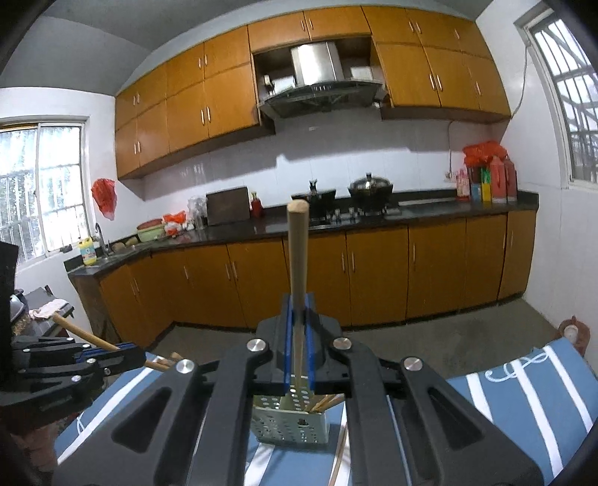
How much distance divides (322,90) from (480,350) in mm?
1886

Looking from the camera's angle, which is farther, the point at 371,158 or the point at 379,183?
the point at 371,158

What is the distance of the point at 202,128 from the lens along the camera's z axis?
4.800 feet

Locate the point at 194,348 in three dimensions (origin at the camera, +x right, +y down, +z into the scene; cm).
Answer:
(-77.8, 78.9, 146.9)

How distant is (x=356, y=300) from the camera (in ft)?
4.630

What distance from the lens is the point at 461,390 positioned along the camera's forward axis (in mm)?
296

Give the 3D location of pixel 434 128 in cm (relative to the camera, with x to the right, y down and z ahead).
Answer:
(113.9, -96.5, 148.8)

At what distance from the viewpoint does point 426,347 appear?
45.37 inches

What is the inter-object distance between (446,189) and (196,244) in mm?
2001

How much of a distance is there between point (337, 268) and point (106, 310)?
160.2 centimetres

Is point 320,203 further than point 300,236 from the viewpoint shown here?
Yes

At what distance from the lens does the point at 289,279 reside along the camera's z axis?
4.733ft

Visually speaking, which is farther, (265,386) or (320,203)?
(320,203)

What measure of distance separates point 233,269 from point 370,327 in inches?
40.35

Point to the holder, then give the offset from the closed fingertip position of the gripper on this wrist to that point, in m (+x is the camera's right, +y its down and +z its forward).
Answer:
(289, 423), offset (-0.012, 0.202, 0.109)

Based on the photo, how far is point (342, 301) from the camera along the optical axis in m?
1.428

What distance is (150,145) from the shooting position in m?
1.572

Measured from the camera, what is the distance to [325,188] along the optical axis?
1.794 metres
